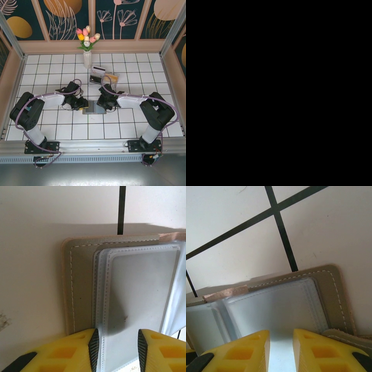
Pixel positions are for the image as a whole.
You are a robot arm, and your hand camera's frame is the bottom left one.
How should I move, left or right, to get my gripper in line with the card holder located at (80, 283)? left
